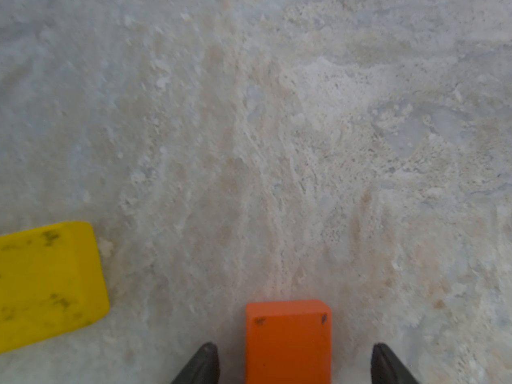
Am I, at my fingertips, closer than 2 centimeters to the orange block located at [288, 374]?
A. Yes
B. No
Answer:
A.
